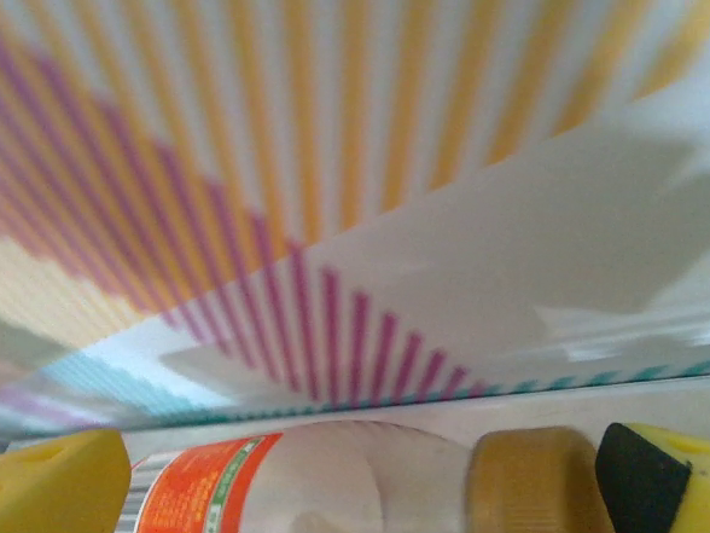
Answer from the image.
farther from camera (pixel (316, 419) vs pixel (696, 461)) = pixel (316, 419)
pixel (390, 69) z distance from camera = 73 mm
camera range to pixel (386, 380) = 174 mm
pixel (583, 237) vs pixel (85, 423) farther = pixel (85, 423)
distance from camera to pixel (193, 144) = 95 mm
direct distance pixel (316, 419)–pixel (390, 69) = 169 mm
